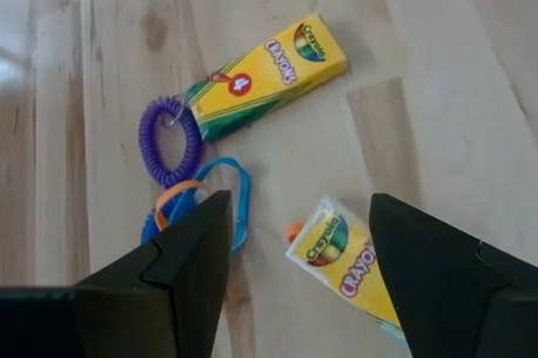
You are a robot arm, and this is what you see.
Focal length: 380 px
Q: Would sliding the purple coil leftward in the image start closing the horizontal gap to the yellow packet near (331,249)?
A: No
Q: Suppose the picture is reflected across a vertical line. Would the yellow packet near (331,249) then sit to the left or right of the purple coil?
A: Left
